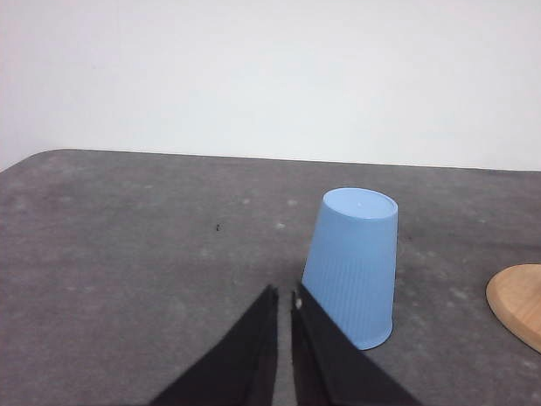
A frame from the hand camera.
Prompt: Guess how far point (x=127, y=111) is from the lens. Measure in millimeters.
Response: 705 mm

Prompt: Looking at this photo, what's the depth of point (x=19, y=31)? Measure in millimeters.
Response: 652 mm

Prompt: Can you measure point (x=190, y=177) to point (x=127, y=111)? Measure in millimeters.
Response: 185 mm

